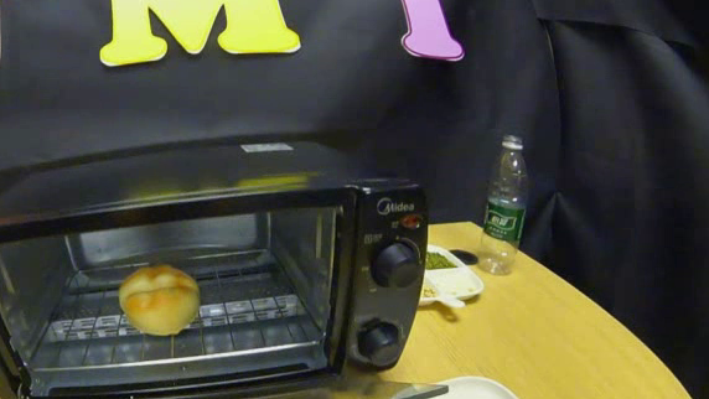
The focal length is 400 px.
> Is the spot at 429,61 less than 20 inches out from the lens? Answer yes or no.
No
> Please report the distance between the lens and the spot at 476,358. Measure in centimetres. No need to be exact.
About 36 centimetres
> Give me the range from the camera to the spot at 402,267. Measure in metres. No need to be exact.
About 0.26 metres
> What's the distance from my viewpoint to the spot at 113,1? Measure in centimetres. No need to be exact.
About 49 centimetres
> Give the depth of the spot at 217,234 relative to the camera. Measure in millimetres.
About 433 millimetres
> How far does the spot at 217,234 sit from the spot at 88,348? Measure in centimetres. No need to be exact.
About 22 centimetres
